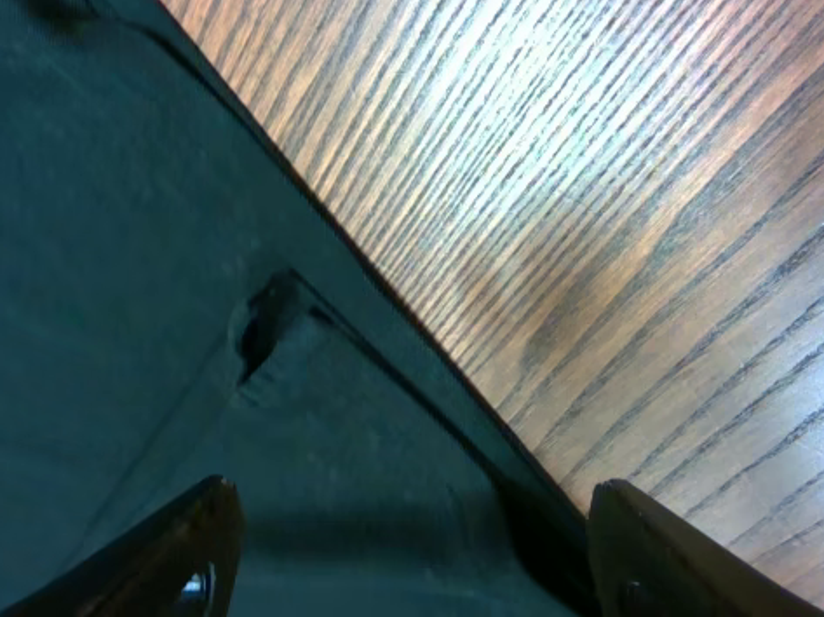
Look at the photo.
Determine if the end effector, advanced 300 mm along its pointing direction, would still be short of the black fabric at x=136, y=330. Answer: Nope
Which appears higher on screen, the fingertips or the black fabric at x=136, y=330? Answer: The black fabric at x=136, y=330
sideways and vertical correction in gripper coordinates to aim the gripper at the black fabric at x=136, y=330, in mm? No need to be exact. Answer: Left: 108 mm / down: 30 mm
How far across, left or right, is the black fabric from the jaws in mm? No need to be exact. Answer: Left: 108 mm
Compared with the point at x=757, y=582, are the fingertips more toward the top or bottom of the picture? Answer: Top
